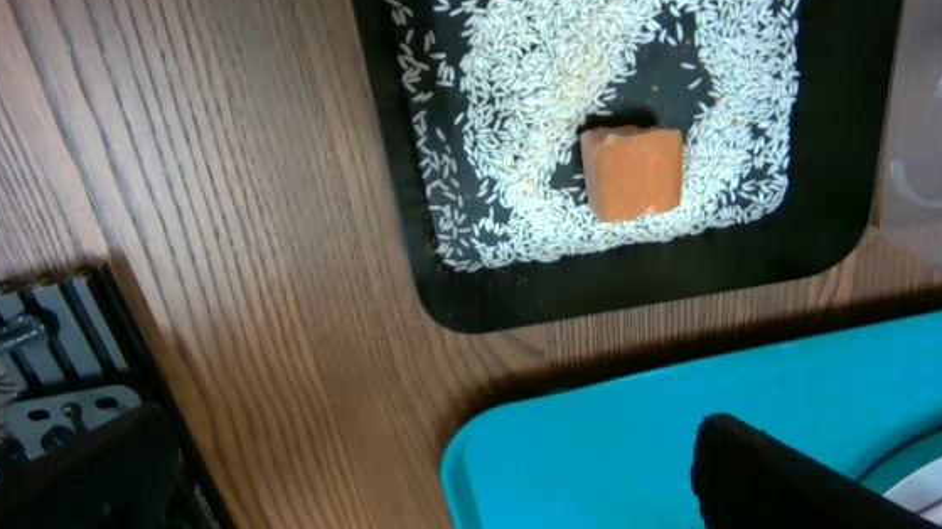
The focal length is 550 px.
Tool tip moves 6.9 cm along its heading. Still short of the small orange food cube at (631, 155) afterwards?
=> Yes
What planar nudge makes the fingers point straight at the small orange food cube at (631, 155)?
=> 7.9 cm to the right; 0.6 cm up
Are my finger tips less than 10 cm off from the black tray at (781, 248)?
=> No
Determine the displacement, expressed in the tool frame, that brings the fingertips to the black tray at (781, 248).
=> 16.6 cm to the right; 4.6 cm down; 16.3 cm forward
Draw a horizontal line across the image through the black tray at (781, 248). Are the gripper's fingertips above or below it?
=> Below
